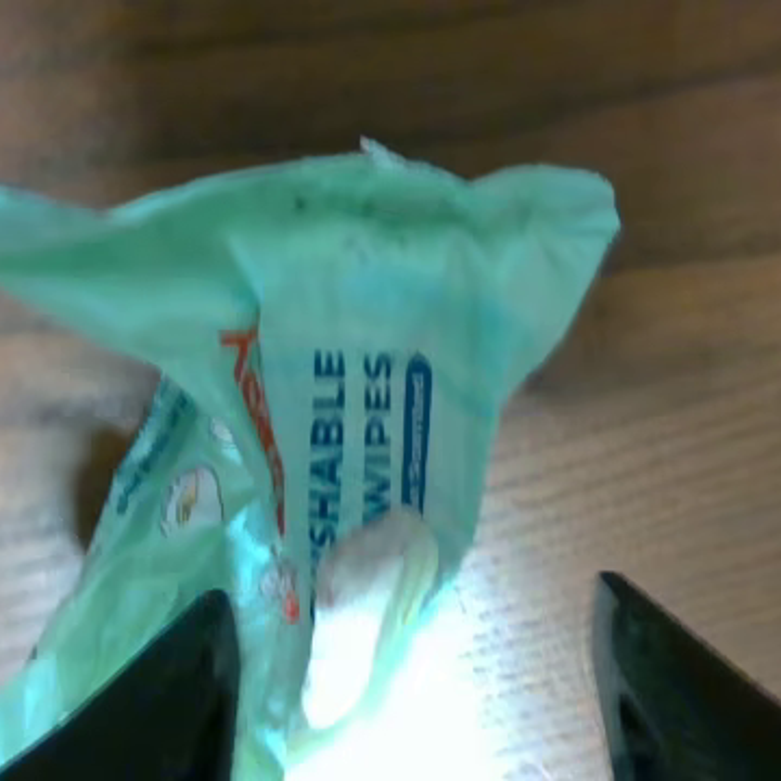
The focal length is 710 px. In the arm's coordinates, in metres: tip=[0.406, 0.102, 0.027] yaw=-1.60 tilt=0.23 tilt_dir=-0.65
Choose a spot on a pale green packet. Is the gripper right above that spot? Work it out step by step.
Pale green packet: at (343, 291)
Where the gripper would land: (395, 645)
Gap right in the picture ~ -0.005 m
Gap up in the picture ~ 0.047 m
Picture right, in the arm's axes = (cos(yaw), sin(yaw)) = (cos(-1.60), sin(-1.60)) = (-0.029, -1.000)
Picture up, in the arm's axes = (-sin(yaw), cos(yaw)) = (1.000, -0.029)
Move = gap right * picture right + gap up * picture up = -0.005 * (-0.029, -1.000) + 0.047 * (1.000, -0.029) = (0.047, 0.004) m
Goal = tip + move = (0.406, 0.102) + (0.047, 0.004) = (0.453, 0.106) m
Distance to move = sqrt(0.047**2 + 0.004**2) = 0.047 m
Lined up (within 0.02 m)? 0.047 >= 0.02, so no
